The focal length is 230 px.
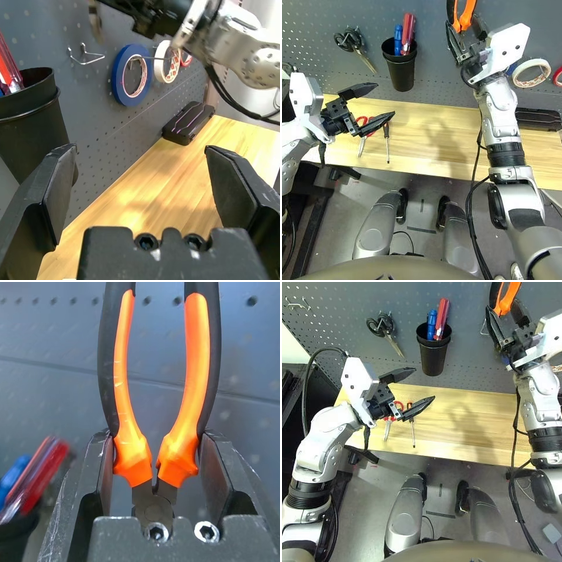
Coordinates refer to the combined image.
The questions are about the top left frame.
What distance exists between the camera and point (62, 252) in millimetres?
385

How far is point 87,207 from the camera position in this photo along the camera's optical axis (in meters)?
0.460

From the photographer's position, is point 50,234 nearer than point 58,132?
Yes

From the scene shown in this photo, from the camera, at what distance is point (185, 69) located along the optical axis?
2.152 ft

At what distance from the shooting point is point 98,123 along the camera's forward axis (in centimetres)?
41.1

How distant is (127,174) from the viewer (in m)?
0.535

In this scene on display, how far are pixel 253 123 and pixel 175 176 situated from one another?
662 millimetres

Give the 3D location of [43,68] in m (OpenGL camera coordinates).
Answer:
(-0.096, 0.072, -0.225)

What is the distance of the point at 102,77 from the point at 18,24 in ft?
0.517

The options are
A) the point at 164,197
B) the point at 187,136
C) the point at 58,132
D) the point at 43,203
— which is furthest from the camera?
the point at 187,136

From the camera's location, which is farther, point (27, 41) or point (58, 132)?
point (27, 41)

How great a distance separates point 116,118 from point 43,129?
0.860 ft

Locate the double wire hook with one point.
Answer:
(85, 55)

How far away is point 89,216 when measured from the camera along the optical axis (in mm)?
444

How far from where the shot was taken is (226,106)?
1.129 metres

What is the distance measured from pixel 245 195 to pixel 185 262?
4.4cm

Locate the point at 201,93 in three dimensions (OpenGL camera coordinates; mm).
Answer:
(217, 165, -834)

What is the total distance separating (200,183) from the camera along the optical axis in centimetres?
51.1
